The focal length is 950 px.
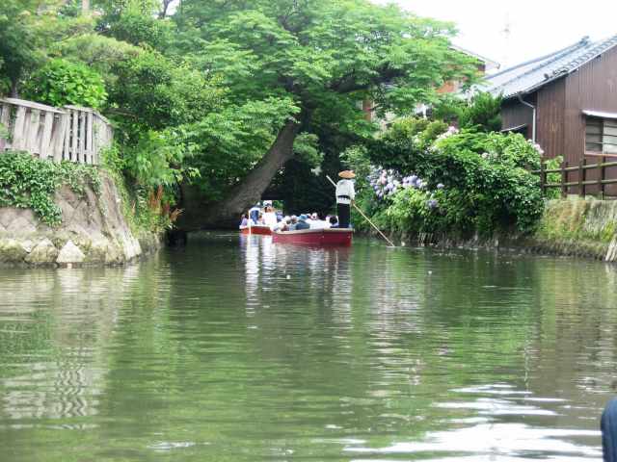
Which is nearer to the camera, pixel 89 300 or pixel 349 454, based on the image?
pixel 349 454

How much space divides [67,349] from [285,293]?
223 inches

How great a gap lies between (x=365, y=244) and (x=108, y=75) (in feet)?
45.0

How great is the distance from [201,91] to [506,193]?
31.2 ft

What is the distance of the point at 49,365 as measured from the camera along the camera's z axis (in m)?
6.69

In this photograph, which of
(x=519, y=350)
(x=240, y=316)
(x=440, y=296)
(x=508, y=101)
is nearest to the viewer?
(x=519, y=350)

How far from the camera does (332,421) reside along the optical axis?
5031mm

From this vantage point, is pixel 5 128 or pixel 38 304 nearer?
pixel 38 304

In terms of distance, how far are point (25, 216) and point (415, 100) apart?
17088 mm

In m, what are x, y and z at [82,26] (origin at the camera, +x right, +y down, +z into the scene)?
(-4.67, -4.23, 19.69)

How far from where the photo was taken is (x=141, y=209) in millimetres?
23922

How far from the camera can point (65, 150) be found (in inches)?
688

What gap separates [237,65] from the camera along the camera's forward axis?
28.2m

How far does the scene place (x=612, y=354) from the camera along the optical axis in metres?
7.58

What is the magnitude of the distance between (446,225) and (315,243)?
190 inches

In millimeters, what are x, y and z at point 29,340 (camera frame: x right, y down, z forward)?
(-2310, 906, 7891)

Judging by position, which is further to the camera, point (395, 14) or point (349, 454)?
point (395, 14)

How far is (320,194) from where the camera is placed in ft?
175

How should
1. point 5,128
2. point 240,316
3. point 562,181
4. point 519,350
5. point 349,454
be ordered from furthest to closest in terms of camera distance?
point 562,181 > point 5,128 > point 240,316 > point 519,350 > point 349,454

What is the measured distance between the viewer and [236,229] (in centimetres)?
5794

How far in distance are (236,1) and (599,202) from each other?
1416 centimetres

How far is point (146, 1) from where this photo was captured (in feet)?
84.5

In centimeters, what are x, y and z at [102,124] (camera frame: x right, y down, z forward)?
(-422, -219, 1956)
